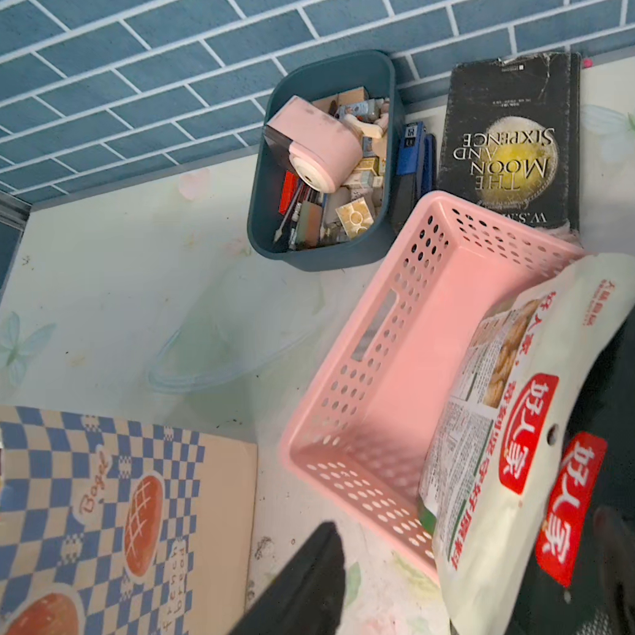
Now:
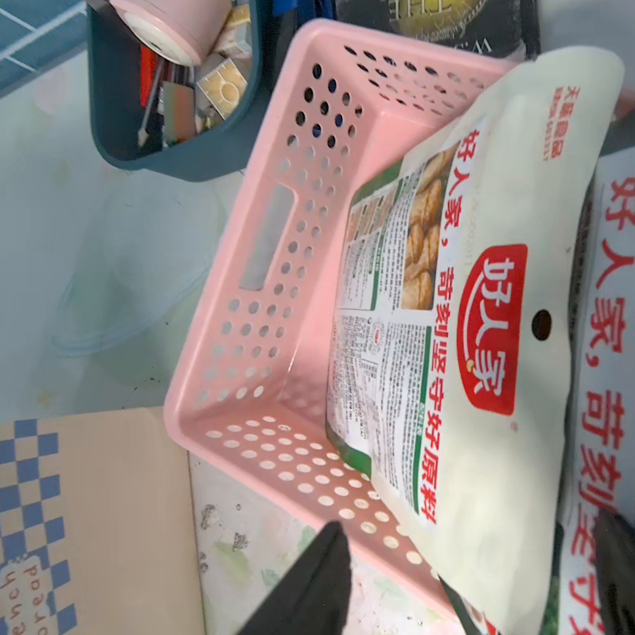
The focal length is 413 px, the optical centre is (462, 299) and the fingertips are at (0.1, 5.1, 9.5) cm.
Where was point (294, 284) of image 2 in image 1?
[379, 360]
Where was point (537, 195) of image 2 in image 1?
[573, 345]
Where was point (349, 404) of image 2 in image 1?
[433, 471]
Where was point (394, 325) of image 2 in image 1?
[475, 414]
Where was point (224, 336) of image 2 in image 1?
[331, 392]
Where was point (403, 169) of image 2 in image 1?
[514, 304]
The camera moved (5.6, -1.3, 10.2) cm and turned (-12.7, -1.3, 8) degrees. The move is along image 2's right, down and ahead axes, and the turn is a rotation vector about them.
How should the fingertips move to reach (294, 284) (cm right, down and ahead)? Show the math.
Same point in image 1: (379, 360)
Lens distortion: small
Corrected for the turn = (379, 360) rotated by (12.7, 1.3, -8) degrees = (392, 278)
Parallax in x = 392 - 294 = 98 px
Pixels from centre = 392 - 462 = -70 px
Depth = (focal length · move right - pixels from centre · move ahead) / parallax = (413 · 5.6 - (-70) · 10.2) / 98 = (2312.8 - (-714)) / 98 = 3026.8 / 98 = 30.9 cm
Right of the camera = (x - centre x) · depth / focal length = (294 - 462) · 30.9 / 413 = -12.6 cm
Down from the camera = (y - centre y) · depth / focal length = (284 - 299) · 30.9 / 413 = -1.1 cm
From the fingertips = (right, down, depth) - fingertips = (-12.6, -1.1, 30.9) - (0.1, 5.1, 9.5) = (-12.7, -6.2, 21.4) cm
Between the fingers? no
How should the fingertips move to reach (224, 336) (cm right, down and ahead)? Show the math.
Same point in image 1: (331, 392)
Lens distortion: small
Corrected for the turn = (331, 392) rotated by (12.7, 1.3, -8) degrees = (352, 315)
Parallax in x = 352 - 224 = 128 px
Pixels from centre = 352 - 462 = -110 px
Depth = (focal length · move right - pixels from centre · move ahead) / parallax = (413 · 5.6 - (-110) · 10.2) / 128 = (2312.8 - (-1122)) / 128 = 3434.8 / 128 = 26.8 cm
Right of the camera ≈ -15.5 cm
Down from the camera ≈ 2.2 cm
From the fingertips = (right, down, depth) - fingertips = (-15.5, 2.2, 26.8) - (0.1, 5.1, 9.5) = (-15.6, -2.9, 17.3) cm
Between the fingers? no
